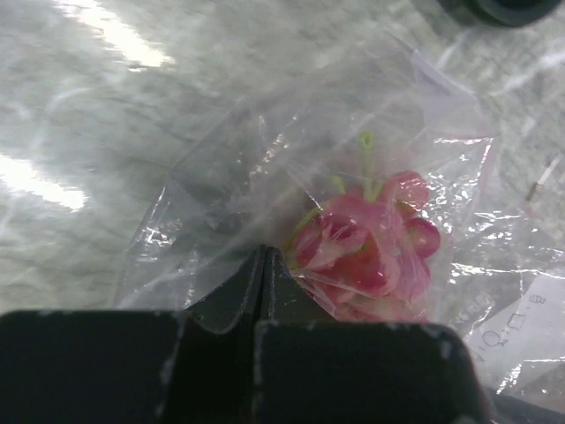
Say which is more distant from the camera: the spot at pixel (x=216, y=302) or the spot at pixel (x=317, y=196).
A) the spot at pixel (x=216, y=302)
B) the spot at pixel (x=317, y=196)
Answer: B
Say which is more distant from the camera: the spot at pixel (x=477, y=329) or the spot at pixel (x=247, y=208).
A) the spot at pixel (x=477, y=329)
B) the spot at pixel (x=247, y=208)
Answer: A
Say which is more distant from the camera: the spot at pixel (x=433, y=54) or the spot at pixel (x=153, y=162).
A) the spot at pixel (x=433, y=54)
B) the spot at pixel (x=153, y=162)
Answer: A
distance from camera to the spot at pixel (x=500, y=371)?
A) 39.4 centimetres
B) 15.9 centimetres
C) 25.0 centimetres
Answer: C
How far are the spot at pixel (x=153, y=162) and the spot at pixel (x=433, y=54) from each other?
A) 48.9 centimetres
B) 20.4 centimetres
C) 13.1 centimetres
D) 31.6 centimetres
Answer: C
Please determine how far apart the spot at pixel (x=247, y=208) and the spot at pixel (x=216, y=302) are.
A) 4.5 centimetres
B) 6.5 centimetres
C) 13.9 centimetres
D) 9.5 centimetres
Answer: B
